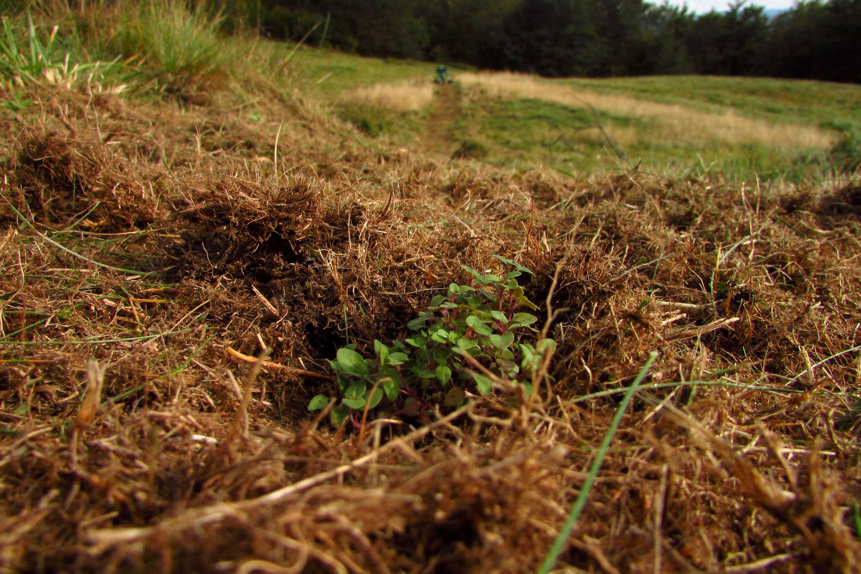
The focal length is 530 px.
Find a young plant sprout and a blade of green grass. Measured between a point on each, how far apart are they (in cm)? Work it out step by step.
Young plant sprout: at (444, 352), depth ≈ 26.0 cm
Blade of green grass: at (685, 384), depth ≈ 25.2 cm
Difference across the image ≈ 11.6 cm
Depth difference = 26.0 - 25.2 = 0.8 cm
Total distance = sqrt(difference across the image^2 + depth difference^2) = sqrt(11.6^2 + 0.8^2) = 11.6 cm
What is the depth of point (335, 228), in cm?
29.9
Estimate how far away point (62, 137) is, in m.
0.348
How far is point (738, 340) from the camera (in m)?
0.303
